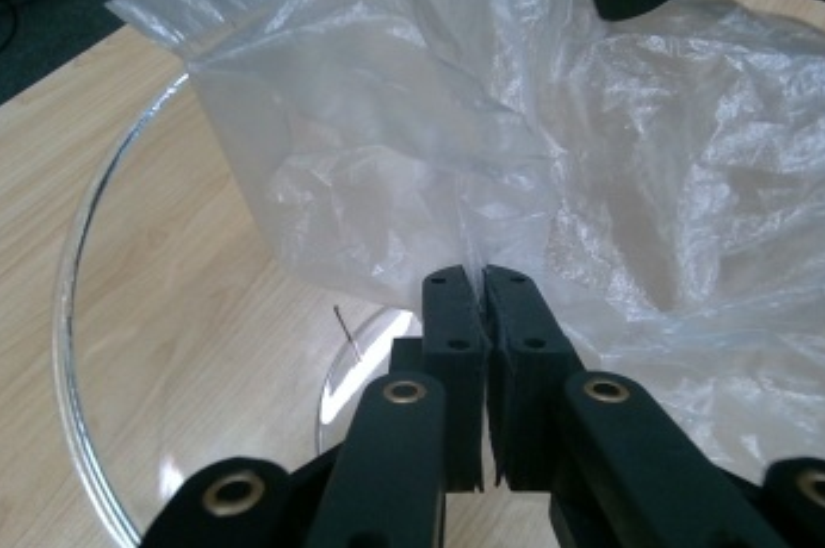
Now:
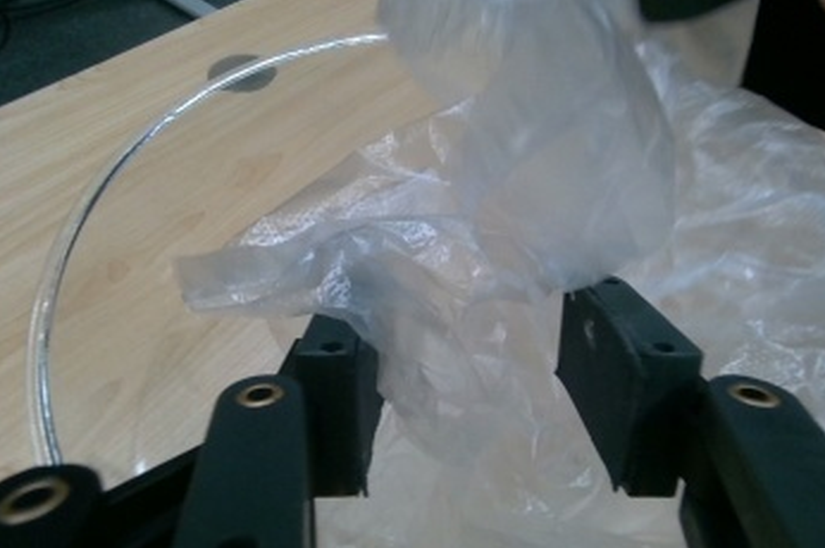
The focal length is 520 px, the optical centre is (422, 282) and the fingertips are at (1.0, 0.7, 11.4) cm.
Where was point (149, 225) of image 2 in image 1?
[178, 191]
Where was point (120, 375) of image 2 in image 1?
[172, 336]
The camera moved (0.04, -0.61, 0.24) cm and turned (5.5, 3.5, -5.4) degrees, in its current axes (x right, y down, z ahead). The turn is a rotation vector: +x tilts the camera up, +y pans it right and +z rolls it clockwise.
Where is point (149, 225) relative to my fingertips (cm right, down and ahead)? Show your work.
In image 1: (178, 191)
Lens distortion: small
Corrected for the turn = (178, 191) rotated by (-5.5, -3.5, 5.4) degrees = (150, 215)
Disparity in y = 215 - 225 = -10 px
Pixels from centre = 215 - 282 = -67 px
Depth = (focal length * move down - pixels from centre * move ahead) / disparity = (520 * (-0.61) - (-67) * 0.24) / (-10) = (-317.2 - (-16.08)) / (-10) = -301.12 / (-10) = 30.1 cm
Right of the camera: about -16.0 cm
Down from the camera: about -3.3 cm
From the fingertips = (right, down, depth) - fingertips = (-16.0, -3.3, 30.1) - (1.0, 0.7, 11.4) = (-17.0, -4.0, 18.7) cm
Would the fingertips close on that exact spot? no
